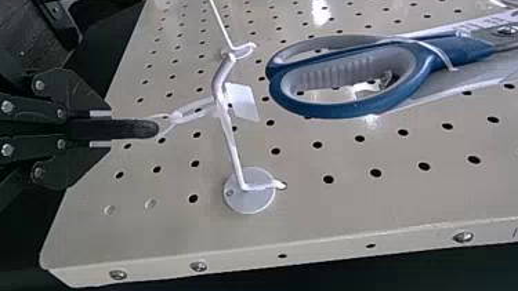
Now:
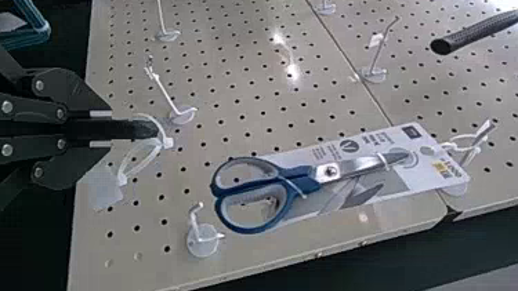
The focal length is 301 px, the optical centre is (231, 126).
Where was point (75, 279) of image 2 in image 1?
[60, 225]
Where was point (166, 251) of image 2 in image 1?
[191, 201]
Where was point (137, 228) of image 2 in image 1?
[157, 169]
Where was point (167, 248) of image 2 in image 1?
[194, 198]
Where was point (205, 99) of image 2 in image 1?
[268, 37]
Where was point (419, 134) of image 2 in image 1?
out of view
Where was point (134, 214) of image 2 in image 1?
[157, 152]
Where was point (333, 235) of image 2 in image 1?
[495, 201]
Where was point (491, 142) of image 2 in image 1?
out of view
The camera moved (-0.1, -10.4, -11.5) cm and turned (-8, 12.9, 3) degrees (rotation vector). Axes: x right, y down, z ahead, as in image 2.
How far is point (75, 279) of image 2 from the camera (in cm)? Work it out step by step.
Same point in image 1: (60, 225)
Lens distortion: small
Corrected for the turn = (60, 225) rotated by (8, -12.9, -3) degrees = (-29, 204)
Shift in x = -29 - 75 = -104 px
Pixels from centre = -29 - 231 = -260 px
Depth = (focal length * move right - pixels from centre * move ahead) / shift = (301 * (-0.1) - (-260) * (-11.5)) / (-104) = (-30.1 - 2990) / (-104) = -3020.1 / (-104) = 29.0 cm
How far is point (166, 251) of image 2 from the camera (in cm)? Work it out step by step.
Same point in image 1: (191, 201)
Lens distortion: small
Corrected for the turn = (191, 201) rotated by (8, -12.9, -3) degrees = (124, 164)
Shift in y = 164 - 251 = -87 px
Pixels from centre = 164 - 126 = 38 px
Depth = (focal length * move down - pixels from centre * move ahead) / shift = (301 * (-10.4) - 38 * (-11.5)) / (-87) = (-3130.4 - (-437)) / (-87) = -2693.4 / (-87) = 31.0 cm
